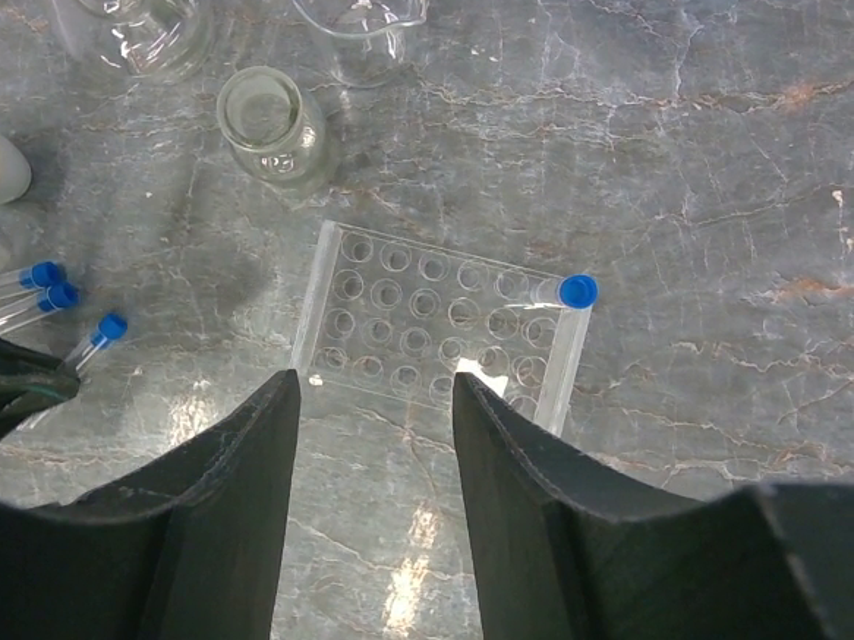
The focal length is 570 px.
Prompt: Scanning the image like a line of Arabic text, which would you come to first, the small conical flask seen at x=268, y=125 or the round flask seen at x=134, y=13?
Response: the small conical flask

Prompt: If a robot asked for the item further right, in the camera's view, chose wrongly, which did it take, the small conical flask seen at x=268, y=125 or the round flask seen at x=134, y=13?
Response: the round flask

